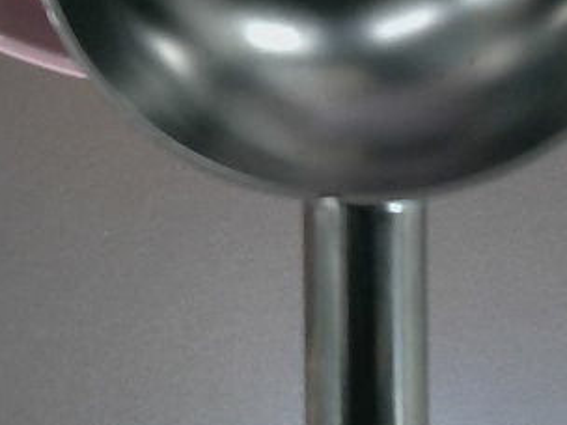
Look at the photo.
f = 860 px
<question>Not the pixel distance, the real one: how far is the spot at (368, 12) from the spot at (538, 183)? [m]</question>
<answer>0.21 metres.</answer>
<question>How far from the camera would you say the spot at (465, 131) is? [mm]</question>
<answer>108 millimetres.</answer>
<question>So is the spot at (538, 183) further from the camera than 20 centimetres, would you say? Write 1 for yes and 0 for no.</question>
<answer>1</answer>
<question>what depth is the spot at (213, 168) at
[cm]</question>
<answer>11 centimetres.</answer>
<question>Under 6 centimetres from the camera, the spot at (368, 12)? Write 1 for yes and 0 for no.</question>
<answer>0</answer>
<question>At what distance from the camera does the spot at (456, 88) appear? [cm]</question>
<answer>11 centimetres.</answer>
